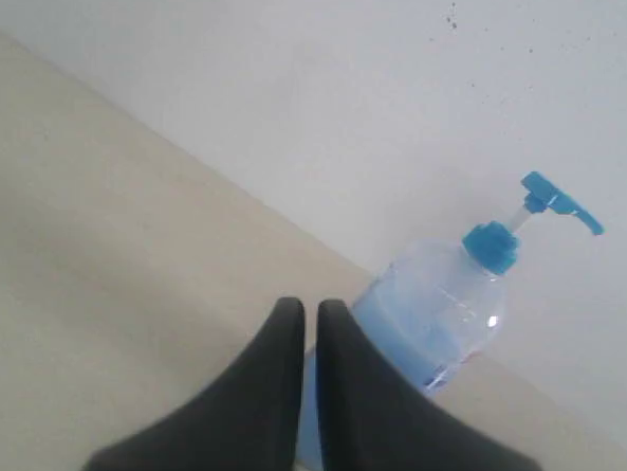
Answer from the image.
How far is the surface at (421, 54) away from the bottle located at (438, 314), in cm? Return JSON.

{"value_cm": 35.7}

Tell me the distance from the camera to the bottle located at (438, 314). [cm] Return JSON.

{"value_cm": 33.1}

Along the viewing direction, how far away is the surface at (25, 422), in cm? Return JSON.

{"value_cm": 30.0}

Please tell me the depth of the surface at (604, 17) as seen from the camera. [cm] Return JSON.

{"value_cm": 54.0}

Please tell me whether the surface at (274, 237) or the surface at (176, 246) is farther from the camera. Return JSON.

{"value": "surface at (274, 237)"}

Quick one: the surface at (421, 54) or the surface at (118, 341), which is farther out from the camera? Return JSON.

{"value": "surface at (421, 54)"}

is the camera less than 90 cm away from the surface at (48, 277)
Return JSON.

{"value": true}

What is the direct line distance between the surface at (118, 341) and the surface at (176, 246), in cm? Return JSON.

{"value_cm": 14.7}

